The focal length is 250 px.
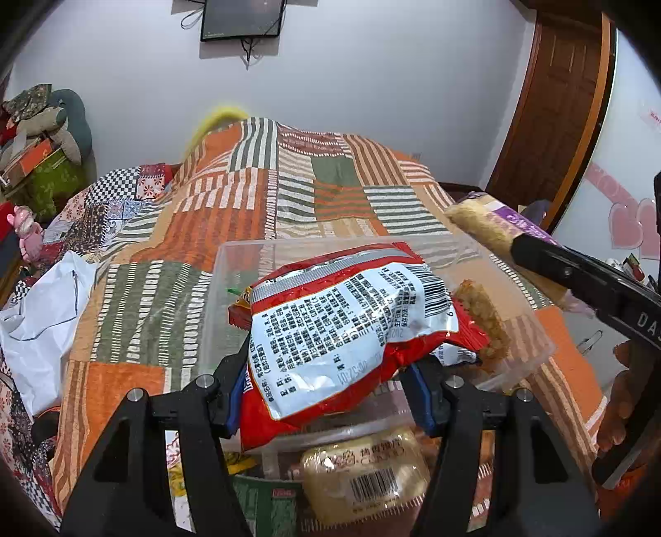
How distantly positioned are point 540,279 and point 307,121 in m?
1.50

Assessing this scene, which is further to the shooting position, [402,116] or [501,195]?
[501,195]

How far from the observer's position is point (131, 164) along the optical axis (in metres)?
1.08

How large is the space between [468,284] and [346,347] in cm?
17.6

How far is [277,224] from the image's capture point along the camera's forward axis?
0.43m

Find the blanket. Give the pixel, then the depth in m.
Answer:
(289, 198), 0.460 m

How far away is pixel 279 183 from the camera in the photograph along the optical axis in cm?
45.9

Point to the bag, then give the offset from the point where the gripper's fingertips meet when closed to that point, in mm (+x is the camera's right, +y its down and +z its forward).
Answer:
(351, 331), offset (7, -13, -48)

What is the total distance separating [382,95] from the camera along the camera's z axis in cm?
128.6

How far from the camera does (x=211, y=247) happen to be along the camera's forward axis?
0.31 metres

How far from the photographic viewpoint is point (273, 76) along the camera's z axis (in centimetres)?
105.4

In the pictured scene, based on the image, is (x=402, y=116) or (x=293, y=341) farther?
(x=402, y=116)

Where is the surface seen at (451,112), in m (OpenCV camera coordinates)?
(0.873, -1.128, 1.450)

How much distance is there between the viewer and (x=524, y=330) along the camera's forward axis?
239 millimetres

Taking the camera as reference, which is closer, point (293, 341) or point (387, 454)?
point (293, 341)

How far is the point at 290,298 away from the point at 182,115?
1.48 m

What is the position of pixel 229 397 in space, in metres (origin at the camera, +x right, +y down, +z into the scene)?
(-0.032, 0.041, 0.068)

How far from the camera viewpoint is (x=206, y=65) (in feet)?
2.89

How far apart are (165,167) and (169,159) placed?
0.69m
